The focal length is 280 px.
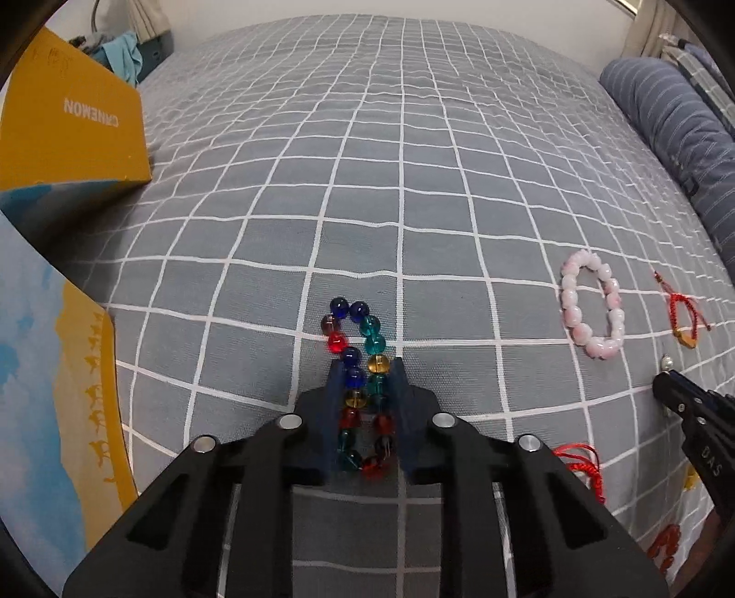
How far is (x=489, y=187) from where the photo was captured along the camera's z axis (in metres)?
0.193

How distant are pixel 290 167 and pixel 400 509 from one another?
233mm

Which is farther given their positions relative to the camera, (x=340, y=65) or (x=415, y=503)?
(x=340, y=65)

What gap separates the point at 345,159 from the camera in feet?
0.673

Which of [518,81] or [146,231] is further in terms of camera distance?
[518,81]

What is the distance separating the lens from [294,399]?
118 millimetres

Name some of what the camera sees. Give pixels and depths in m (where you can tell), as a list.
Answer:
- blue-and-yellow box [46, 391]
- yellow box [69, 129]
- grey checked bedsheet [413, 161]: 0.207 m
- multicoloured glass bead bracelet [371, 325]

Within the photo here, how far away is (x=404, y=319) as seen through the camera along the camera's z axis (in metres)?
0.138

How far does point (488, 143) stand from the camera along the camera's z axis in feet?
0.764

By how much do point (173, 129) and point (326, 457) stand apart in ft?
1.477

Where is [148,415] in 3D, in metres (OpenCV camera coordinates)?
(-0.116, 0.060, 0.108)

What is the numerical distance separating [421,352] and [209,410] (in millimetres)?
105

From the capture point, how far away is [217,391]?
116mm

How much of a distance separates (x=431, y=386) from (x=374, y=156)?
0.181 m

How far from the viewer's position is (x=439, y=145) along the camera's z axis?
0.732 feet

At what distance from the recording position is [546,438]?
104mm

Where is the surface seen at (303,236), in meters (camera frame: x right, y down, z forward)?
(-0.037, -0.039, 0.163)

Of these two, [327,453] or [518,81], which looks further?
[518,81]
